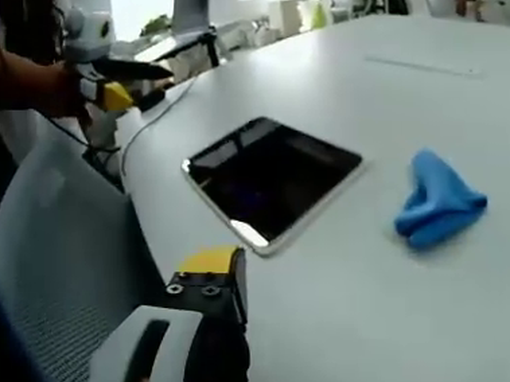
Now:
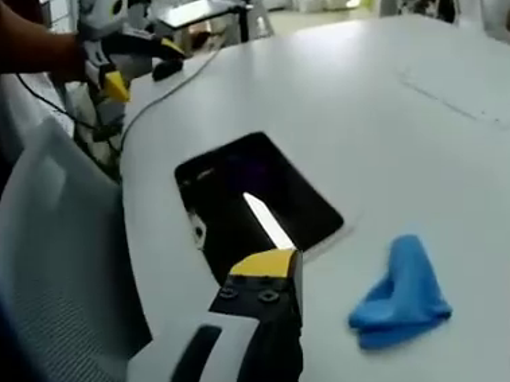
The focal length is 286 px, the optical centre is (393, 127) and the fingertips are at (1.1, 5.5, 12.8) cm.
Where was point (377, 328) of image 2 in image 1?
[424, 221]
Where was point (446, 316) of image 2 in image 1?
[483, 205]
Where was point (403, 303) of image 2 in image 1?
[440, 195]
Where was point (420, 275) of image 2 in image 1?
[447, 175]
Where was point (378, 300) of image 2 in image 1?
[415, 206]
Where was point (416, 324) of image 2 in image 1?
[458, 212]
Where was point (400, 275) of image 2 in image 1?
[429, 179]
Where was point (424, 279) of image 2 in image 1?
[452, 178]
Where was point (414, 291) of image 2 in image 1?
[447, 186]
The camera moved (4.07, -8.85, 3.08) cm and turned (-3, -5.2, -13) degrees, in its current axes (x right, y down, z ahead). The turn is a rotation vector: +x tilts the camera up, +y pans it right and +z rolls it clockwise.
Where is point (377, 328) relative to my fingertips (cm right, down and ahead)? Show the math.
In image 1: (424, 221)
Lens distortion: too large to triangulate
Estimated depth ≈ 18.2 cm
Right of the camera ≈ -1.2 cm
Down from the camera ≈ 15.7 cm
From the fingertips = (right, down, depth) - fingertips = (-1.2, 15.7, 18.2) - (1.1, 5.5, 12.8) = (-2.3, 10.2, 5.4) cm
If I closed now, would that point be between the fingertips? no
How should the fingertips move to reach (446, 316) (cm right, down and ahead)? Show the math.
In image 1: (483, 205)
Lens distortion: too large to triangulate
Estimated depth ≈ 21.0 cm
Right of the camera ≈ 4.7 cm
Down from the camera ≈ 16.8 cm
From the fingertips = (right, down, depth) - fingertips = (4.7, 16.8, 21.0) - (1.1, 5.5, 12.8) = (3.6, 11.3, 8.2) cm
If I closed now, would that point be between the fingertips? no
